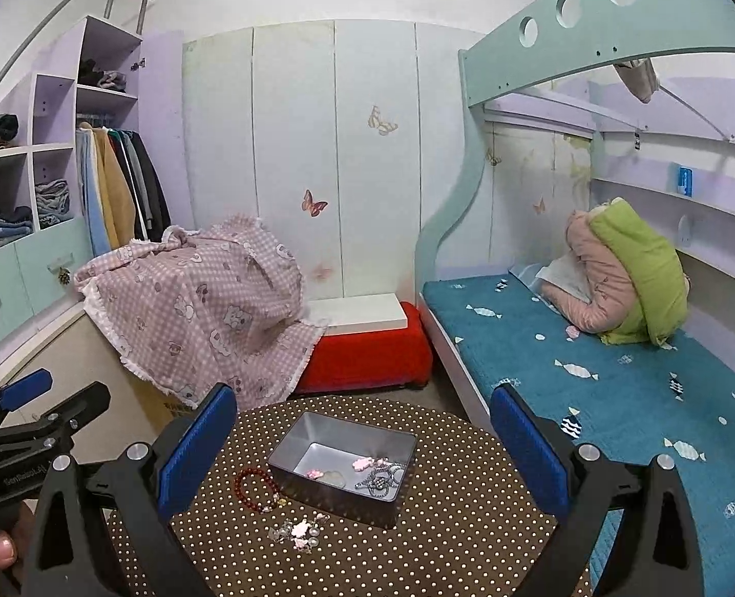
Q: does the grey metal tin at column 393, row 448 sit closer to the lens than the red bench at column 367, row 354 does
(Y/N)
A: Y.
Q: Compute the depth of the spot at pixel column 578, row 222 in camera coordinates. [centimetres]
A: 113.9
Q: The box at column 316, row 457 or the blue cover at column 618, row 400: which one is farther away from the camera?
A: blue cover
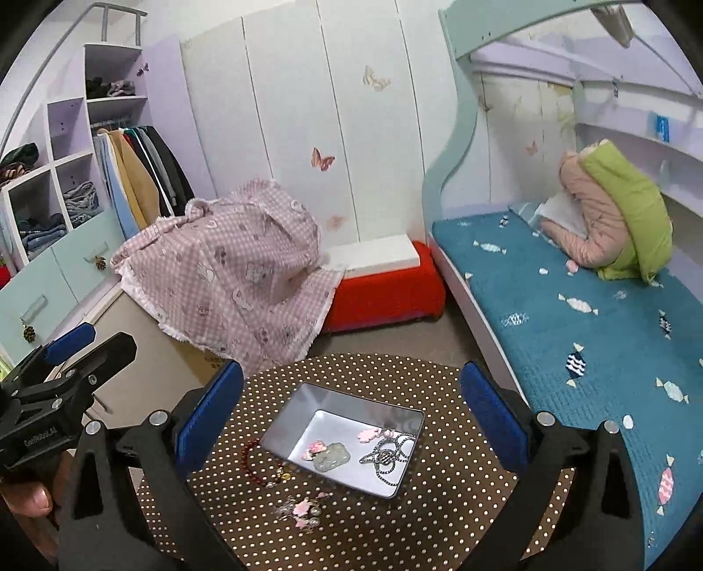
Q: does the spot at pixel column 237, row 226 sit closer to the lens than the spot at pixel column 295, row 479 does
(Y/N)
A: N.
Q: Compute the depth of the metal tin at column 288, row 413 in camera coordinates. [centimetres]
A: 26.7
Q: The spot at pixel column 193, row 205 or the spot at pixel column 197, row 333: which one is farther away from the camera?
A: spot at pixel column 193, row 205
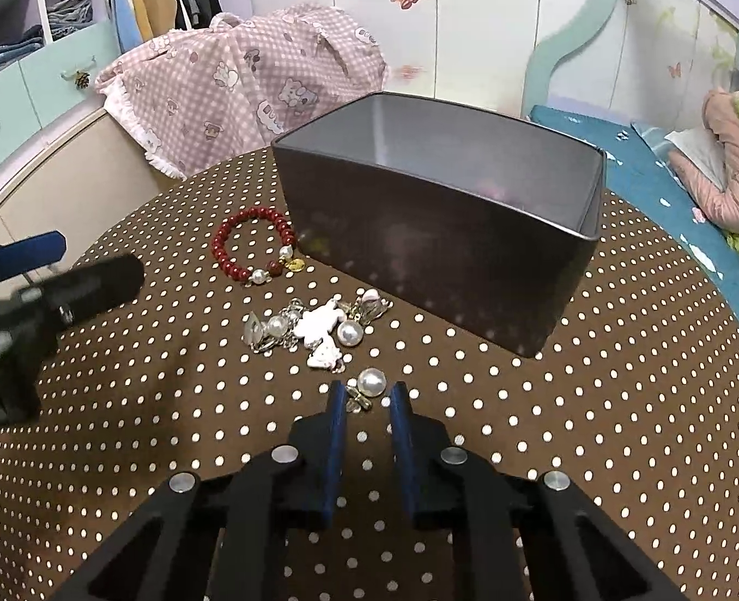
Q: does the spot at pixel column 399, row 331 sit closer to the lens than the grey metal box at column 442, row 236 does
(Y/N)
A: N.
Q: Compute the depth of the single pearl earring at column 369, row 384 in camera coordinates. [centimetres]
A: 13.2
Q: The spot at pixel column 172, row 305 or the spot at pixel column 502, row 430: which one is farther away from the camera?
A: spot at pixel column 172, row 305
